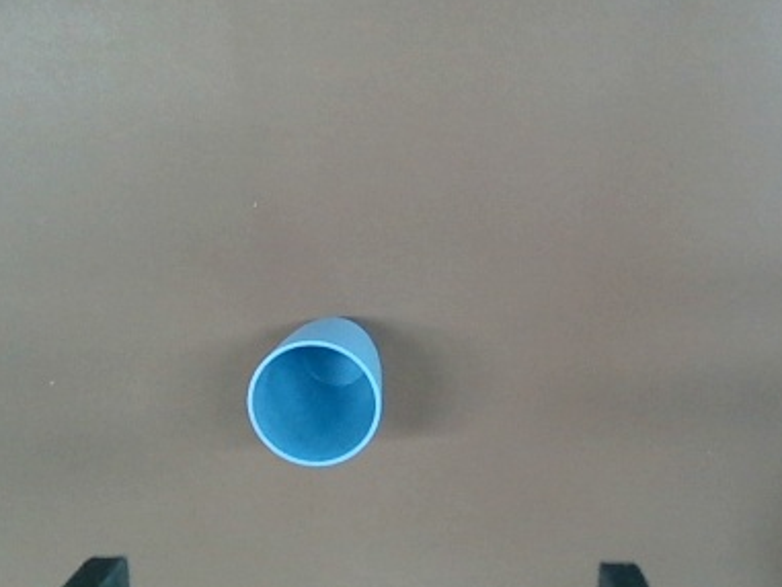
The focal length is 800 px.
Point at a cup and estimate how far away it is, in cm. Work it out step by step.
Position in the image: (317, 390)
Edges: (269, 447), (372, 344)
Size in pixels = sqrt((372 - 269)^2 + (447 - 344)^2) = 146 px
True size: about 9.3 cm
Depth = focal length * true size / size in pixels = 800 * 9.3 / 146 = 51.0 cm
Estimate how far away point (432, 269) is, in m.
0.556
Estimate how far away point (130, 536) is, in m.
0.606
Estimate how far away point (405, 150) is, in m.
0.538
